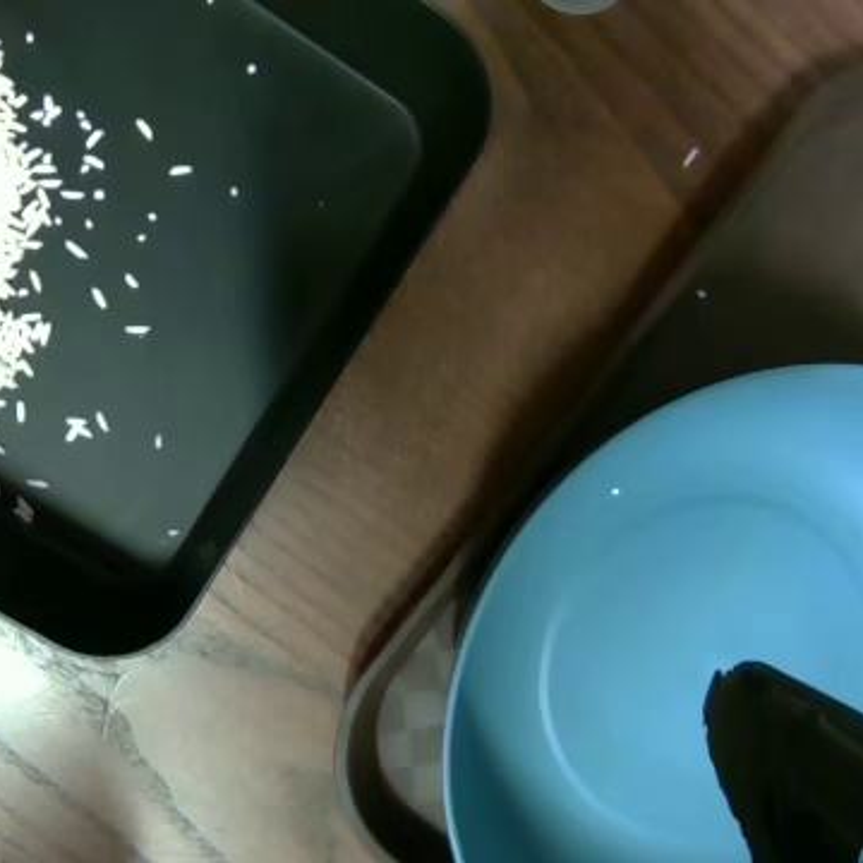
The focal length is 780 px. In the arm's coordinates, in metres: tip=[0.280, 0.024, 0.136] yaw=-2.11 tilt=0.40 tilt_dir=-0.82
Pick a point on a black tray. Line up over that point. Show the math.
Black tray: pixel (339, 130)
Where the gripper would land: (278, 508)
Offset right in the image ~ 0.017 m
Offset up in the image ~ 0.113 m
Image right, in the arm's axes = (cos(yaw), sin(yaw)) = (cos(-2.11), sin(-2.11)) = (-0.513, -0.858)
Image up, in the arm's axes = (-sin(yaw), cos(yaw)) = (0.858, -0.513)
Move = offset right * image right + offset up * image up = 0.017 * (-0.513, -0.858) + 0.113 * (0.858, -0.513) = (0.088, -0.073) m
New position = tip + move = (0.280, 0.024) + (0.088, -0.073) = (0.368, -0.049) m
Length of the move = sqrt(0.088**2 + (-0.073)**2) = 0.114 m
Lined up before the move (within 0.02 m)? 0.114 >= 0.02, so no
